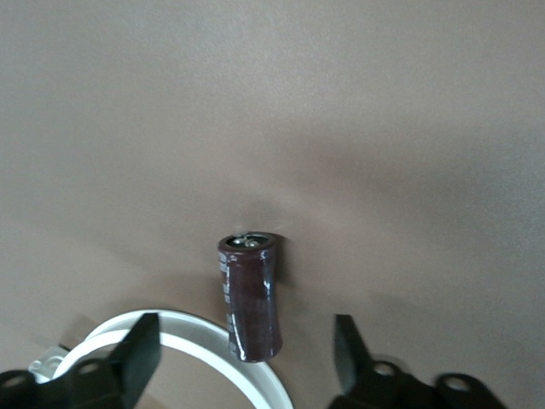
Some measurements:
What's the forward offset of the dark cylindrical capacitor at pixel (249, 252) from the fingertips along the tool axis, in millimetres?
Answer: 12 millimetres
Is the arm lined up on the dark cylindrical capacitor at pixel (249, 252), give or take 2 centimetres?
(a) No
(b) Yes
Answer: (a)
